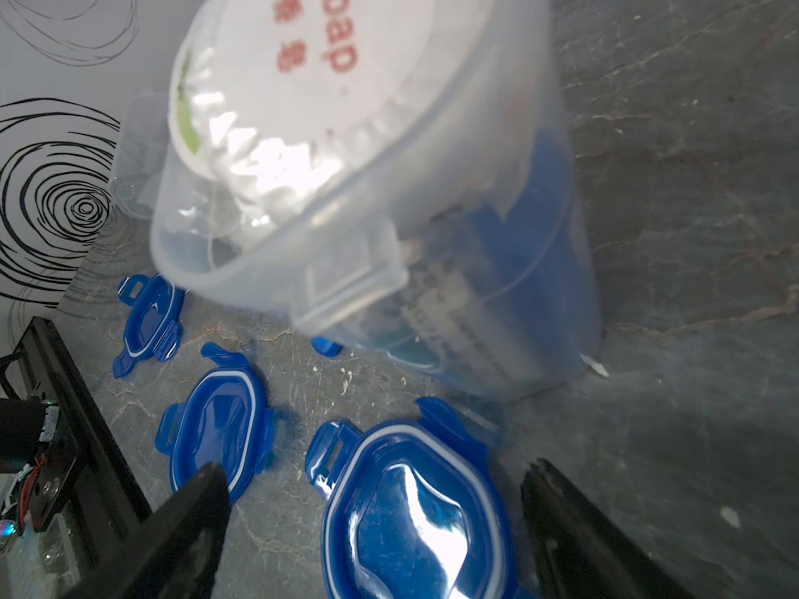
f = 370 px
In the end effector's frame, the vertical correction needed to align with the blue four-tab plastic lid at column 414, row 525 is 7.0 cm down.
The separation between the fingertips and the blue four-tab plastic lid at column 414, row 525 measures 7.7 cm.
